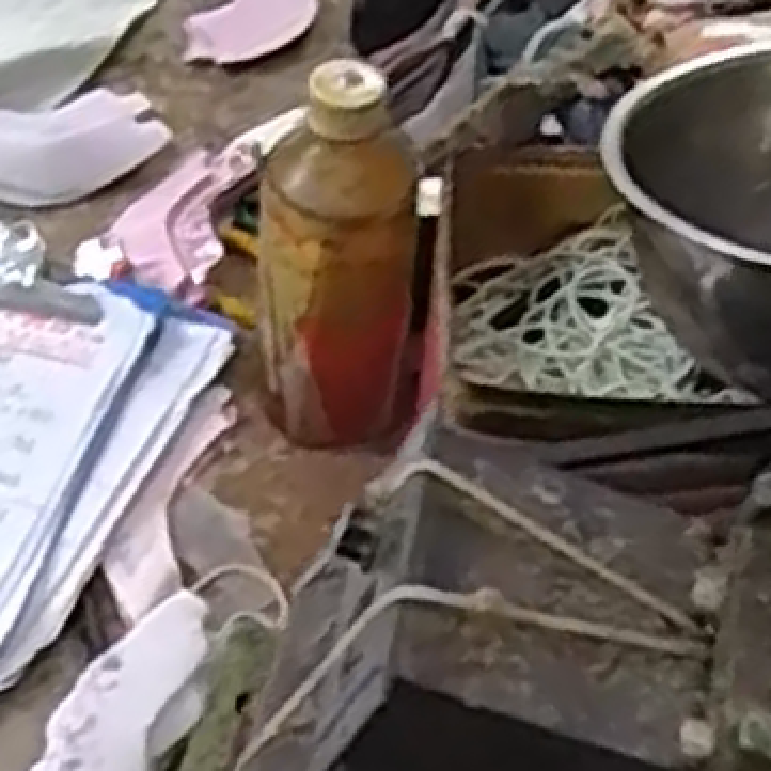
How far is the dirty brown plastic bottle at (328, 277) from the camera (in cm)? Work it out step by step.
Edge pixels: (345, 57), (327, 447)
Real size ≈ 16.7 cm
Size in the image = √((345 - 327)² + (447 - 57)²) = 390 px
Focal length ≈ 1530 px
Depth = focal length · real size / size in the image = 1530 · 16.7 / 390 = 65.5 cm
